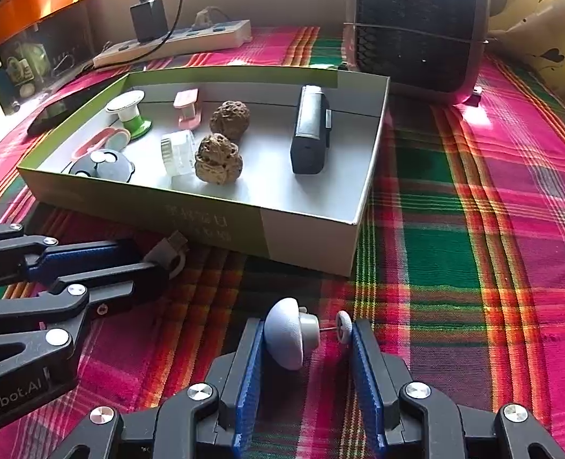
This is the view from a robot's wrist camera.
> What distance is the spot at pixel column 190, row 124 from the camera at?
23.3 cm
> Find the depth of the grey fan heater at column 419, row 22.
20.2 cm
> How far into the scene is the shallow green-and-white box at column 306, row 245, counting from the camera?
13.5 cm
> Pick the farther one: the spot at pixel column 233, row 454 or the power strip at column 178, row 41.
The power strip at column 178, row 41
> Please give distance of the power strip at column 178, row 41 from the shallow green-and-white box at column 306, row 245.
41.1 cm
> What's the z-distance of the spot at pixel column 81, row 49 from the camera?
52.1 cm
